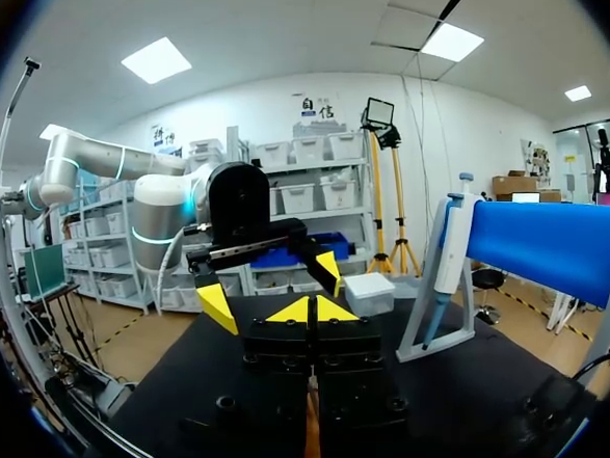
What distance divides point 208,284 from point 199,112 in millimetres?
2851

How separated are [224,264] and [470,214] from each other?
0.901ft

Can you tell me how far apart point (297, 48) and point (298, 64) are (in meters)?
0.318

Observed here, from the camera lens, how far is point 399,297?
0.489 meters

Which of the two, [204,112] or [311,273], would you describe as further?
[204,112]

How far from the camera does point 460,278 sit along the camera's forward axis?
29.2 centimetres

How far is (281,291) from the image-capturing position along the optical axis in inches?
76.95

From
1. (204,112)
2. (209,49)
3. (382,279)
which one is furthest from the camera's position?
(204,112)

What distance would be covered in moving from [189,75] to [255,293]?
96.79 inches

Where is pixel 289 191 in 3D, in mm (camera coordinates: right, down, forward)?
(-130, -310, 1803)

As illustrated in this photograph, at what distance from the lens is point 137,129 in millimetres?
2242

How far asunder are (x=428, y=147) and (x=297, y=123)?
161.4cm

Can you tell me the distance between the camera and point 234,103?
2.224 metres

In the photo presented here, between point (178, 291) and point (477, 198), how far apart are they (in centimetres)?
236.6

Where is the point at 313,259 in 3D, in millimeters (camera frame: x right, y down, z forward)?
(7, 27, 199)

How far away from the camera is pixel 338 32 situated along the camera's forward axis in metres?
1.420

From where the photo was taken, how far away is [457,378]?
0.706ft

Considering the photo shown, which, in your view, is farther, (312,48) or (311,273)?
(312,48)

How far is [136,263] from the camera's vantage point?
0.315m

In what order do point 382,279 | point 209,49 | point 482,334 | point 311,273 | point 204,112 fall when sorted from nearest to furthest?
point 311,273
point 482,334
point 382,279
point 209,49
point 204,112

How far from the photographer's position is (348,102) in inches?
87.10

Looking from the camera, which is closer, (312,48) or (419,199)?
(312,48)

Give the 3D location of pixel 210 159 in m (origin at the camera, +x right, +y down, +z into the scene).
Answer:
(-0.901, -0.649, 1.868)
